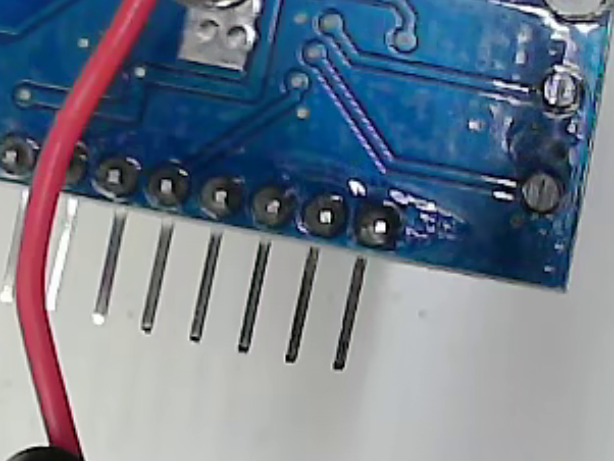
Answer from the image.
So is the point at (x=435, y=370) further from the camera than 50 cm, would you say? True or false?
False
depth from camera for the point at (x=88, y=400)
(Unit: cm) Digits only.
22.7
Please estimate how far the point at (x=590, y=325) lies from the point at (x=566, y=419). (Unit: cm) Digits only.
1.6
